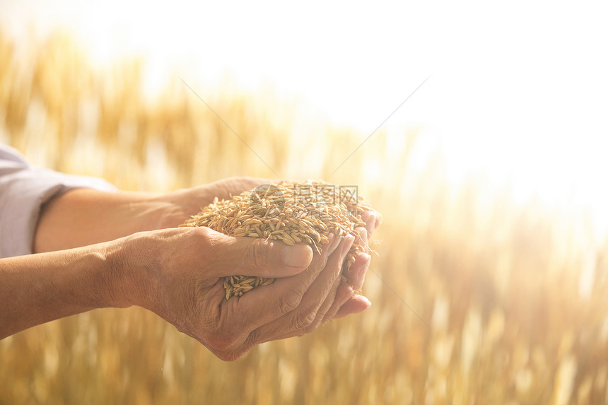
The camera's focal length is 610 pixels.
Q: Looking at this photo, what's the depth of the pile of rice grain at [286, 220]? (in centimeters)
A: 41.9 cm
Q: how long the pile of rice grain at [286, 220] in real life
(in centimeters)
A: 13.5 cm
